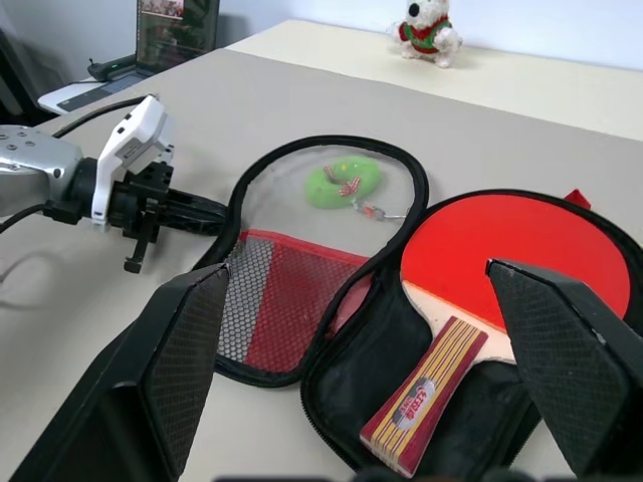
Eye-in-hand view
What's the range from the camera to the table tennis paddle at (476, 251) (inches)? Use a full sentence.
The table tennis paddle at (476, 251) sits 12.1 in from the camera.
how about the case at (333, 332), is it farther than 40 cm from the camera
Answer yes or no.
no
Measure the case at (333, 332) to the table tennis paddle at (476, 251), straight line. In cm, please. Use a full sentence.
The case at (333, 332) and the table tennis paddle at (476, 251) sit about 13.1 cm from each other.
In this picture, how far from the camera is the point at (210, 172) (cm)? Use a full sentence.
Measured from the camera, the point at (210, 172) is 43.0 cm away.
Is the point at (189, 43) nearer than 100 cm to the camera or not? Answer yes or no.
yes
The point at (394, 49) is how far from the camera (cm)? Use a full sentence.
The point at (394, 49) lies at roughly 65.8 cm from the camera.
